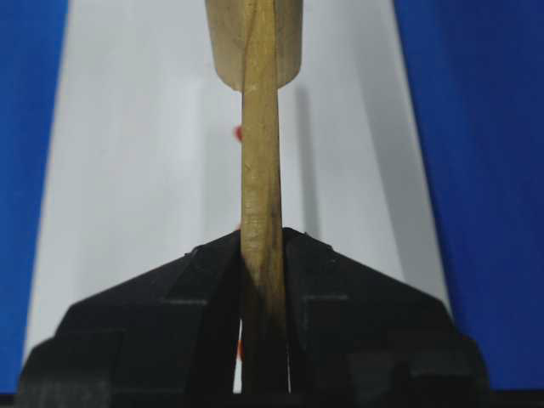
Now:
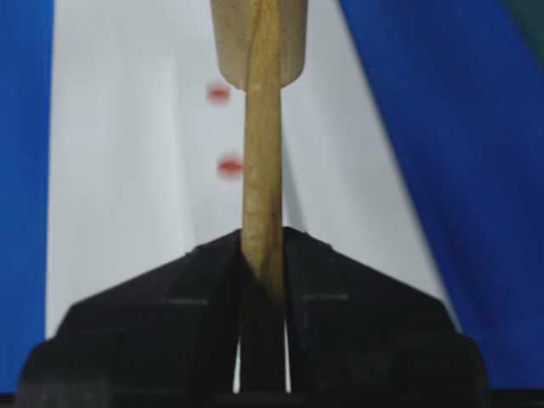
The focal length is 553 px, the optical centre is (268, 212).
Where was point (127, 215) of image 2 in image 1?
[129, 265]
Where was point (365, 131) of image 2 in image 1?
[410, 186]
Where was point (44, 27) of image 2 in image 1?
[54, 14]
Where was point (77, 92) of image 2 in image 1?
[85, 101]
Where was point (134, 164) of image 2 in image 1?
[142, 201]
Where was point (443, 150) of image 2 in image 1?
[496, 219]
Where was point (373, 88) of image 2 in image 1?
[424, 133]
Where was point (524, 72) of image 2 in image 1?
out of view
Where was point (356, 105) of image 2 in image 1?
[403, 152]
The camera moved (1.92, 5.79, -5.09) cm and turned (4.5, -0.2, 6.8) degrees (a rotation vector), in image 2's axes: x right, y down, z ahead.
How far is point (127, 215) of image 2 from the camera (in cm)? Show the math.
In image 1: (129, 265)
Lens distortion: small
With the camera's turn undone = (129, 265) rotated by (-4.5, 0.2, -6.8) degrees = (139, 325)
Parallax in y = 325 - 215 = 110 px
Pixels from centre = 325 - 212 = 113 px
Depth = (focal length · move down - pixels from centre · move ahead) / parallax = (553 · 5.79 - 113 · (-5.09)) / 110 = (3201.87 - (-575.17)) / 110 = 3777.04 / 110 = 34.3 cm
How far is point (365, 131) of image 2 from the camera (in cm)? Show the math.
In image 1: (410, 186)
Lens distortion: small
With the camera's turn undone = (410, 186) rotated by (-4.5, 0.2, -6.8) degrees = (410, 213)
Parallax in y = 213 - 131 = 82 px
Pixels from centre = 213 - 212 = 1 px
Depth = (focal length · move down - pixels from centre · move ahead) / parallax = (553 · 5.79 - 1 · (-5.09)) / 82 = (3201.87 - (-5.09)) / 82 = 3206.96 / 82 = 39.1 cm
